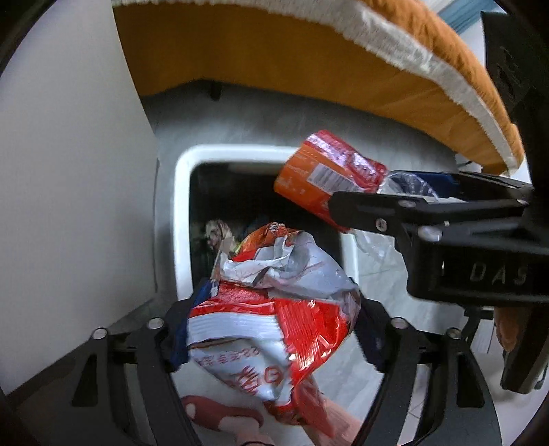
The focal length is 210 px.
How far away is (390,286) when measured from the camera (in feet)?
2.123

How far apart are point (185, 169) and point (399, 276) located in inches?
29.80

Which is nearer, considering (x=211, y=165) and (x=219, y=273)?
(x=219, y=273)

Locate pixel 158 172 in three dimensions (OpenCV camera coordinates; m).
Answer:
(-0.300, -0.152, 0.474)

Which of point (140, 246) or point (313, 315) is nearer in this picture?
point (313, 315)

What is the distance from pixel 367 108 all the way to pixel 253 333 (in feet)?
2.193

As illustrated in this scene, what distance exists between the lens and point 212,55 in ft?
1.007

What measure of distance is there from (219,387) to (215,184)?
1.718 feet

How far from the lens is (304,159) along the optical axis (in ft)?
0.379

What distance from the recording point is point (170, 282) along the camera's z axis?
45.7 centimetres

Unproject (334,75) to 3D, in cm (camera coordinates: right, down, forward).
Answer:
(14.1, -36.4, 38.2)

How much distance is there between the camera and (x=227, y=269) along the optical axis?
10.0cm

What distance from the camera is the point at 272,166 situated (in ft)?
0.821

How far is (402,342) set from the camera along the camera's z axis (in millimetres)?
58

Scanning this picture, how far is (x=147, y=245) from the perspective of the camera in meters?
0.361

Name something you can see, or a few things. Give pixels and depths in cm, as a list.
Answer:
- white-rimmed trash bin (182, 206): 20.3 cm
- bottle (326, 178): 11.3 cm

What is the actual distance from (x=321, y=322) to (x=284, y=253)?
0.040m

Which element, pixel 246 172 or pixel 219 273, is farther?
pixel 246 172
